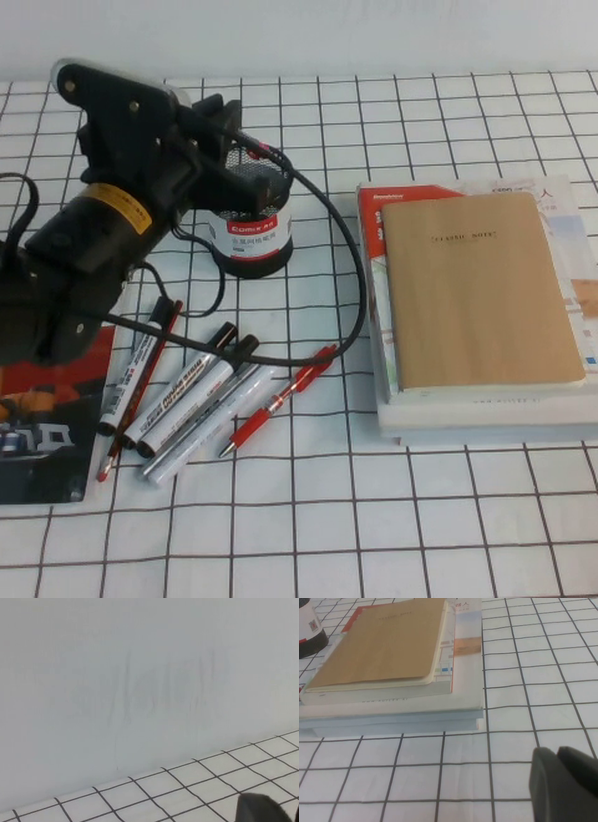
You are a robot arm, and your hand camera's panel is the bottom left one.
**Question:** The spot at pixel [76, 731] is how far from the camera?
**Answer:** roughly 476 millimeters

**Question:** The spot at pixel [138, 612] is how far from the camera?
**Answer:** roughly 458 millimeters

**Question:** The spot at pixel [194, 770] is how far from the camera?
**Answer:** roughly 548 millimeters

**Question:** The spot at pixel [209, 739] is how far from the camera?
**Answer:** roughly 582 millimeters

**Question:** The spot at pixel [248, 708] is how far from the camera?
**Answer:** roughly 594 millimeters

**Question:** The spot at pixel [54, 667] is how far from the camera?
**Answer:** roughly 435 millimeters

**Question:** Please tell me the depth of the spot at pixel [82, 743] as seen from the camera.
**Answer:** roughly 486 millimeters

